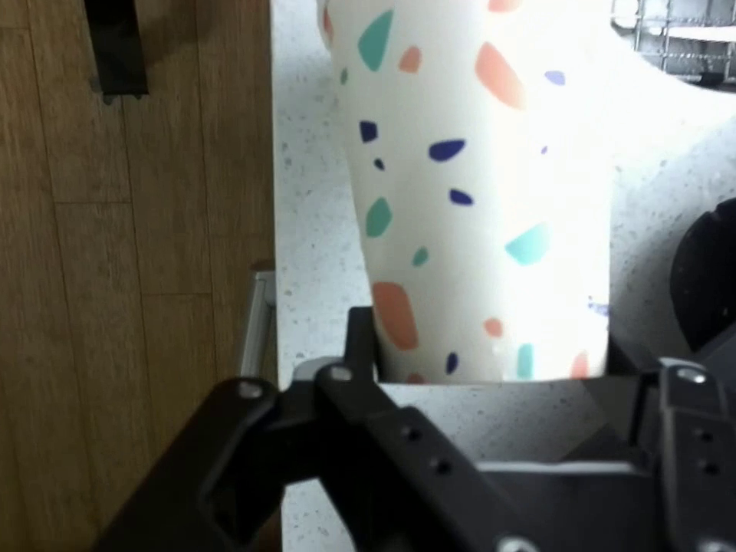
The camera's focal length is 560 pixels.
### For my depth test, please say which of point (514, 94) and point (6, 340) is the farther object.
point (6, 340)

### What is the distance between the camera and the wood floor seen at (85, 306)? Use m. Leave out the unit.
1.138

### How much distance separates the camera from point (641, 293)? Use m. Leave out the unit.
0.258

